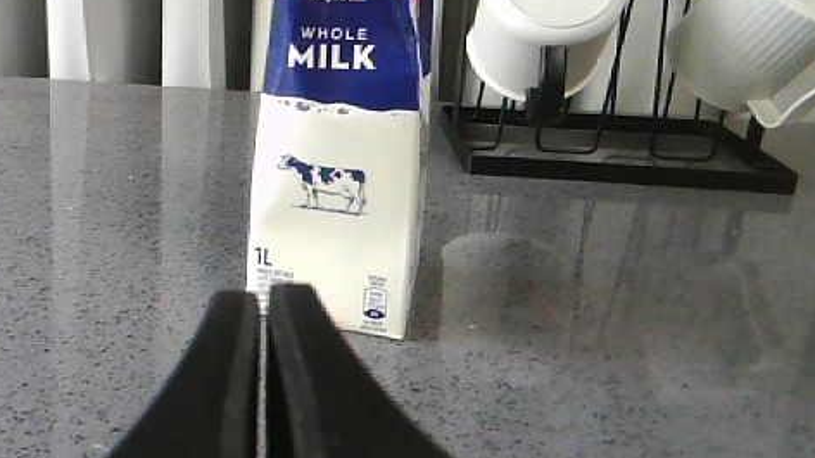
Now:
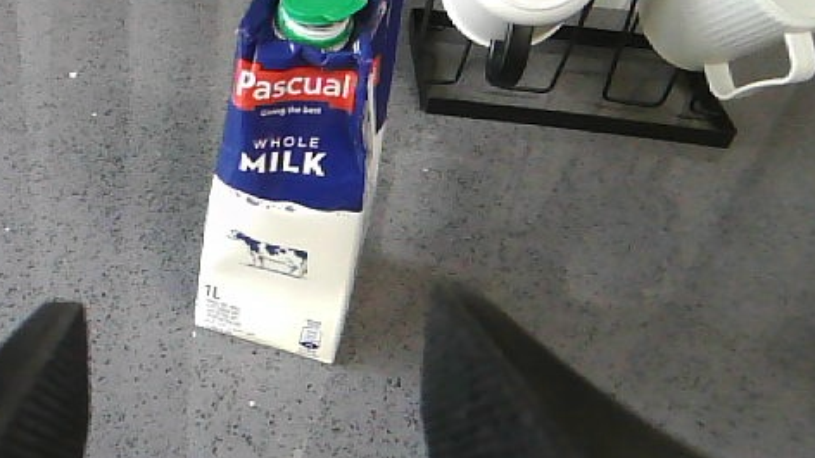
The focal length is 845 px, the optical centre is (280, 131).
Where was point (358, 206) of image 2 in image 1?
[413, 104]
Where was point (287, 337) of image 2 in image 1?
[349, 307]
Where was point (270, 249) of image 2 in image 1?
[324, 175]
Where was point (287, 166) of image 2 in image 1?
[336, 63]
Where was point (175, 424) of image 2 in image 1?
hidden
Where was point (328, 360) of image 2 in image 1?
[398, 335]
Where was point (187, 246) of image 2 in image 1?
[232, 259]
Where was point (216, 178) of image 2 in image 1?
[263, 95]
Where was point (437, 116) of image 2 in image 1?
[482, 176]
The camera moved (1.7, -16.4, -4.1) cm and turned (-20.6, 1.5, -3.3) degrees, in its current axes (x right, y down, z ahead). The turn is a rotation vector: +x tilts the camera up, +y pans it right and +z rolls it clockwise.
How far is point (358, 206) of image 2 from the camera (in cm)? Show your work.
Same point in image 1: (413, 104)
Lens distortion: small
Corrected for the turn = (413, 104) rotated by (20.6, -1.5, 3.3) degrees = (411, -209)
Shift in y = -209 - 206 = -415 px
Pixels from centre = -209 - 131 = -340 px
Depth = (focal length × move down - pixels from centre × move ahead) / shift = (845 × (-16.4) - (-340) × (-4.1)) / (-415) = (-13858 - 1394) / (-415) = -15252 / (-415) = 36.8 cm
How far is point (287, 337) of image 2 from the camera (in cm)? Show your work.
Same point in image 1: (349, 307)
Lens distortion: small
Corrected for the turn = (349, 307) rotated by (20.6, -1.5, 3.3) degrees = (325, 3)
Shift in y = 3 - 337 = -334 px
Pixels from centre = 3 - 131 = -128 px
Depth = (focal length × move down - pixels from centre × move ahead) / shift = (845 × (-16.4) - (-128) × (-4.1)) / (-334) = (-13858 - 524.8) / (-334) = -14382.8 / (-334) = 43.1 cm
